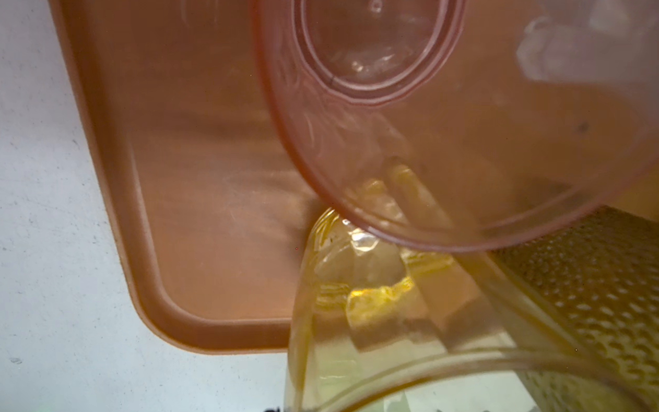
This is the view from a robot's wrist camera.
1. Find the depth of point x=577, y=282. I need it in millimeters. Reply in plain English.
From the viewpoint of this photo, point x=577, y=282 is 121 millimeters away.
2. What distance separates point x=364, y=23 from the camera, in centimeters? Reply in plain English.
In camera coordinates, point x=364, y=23 has a depth of 12.2 centimeters.
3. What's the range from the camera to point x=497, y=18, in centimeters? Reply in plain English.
Point x=497, y=18 has a depth from the camera of 13.0 centimeters.
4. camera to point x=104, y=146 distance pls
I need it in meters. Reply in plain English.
Point x=104, y=146 appears at a camera distance of 0.118 meters.
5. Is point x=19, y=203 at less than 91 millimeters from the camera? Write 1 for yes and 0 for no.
0
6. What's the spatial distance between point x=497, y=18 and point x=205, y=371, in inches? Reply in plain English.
The estimated distance from point x=205, y=371 to point x=497, y=18 is 7.8 inches.
